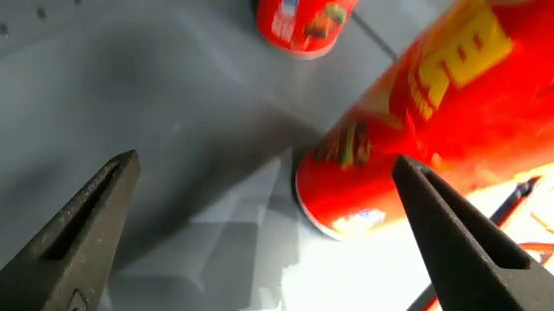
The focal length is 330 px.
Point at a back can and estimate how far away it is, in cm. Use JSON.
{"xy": [304, 20], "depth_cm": 22.2}
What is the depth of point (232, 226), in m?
0.204
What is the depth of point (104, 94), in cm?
21.4
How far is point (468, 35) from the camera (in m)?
0.103
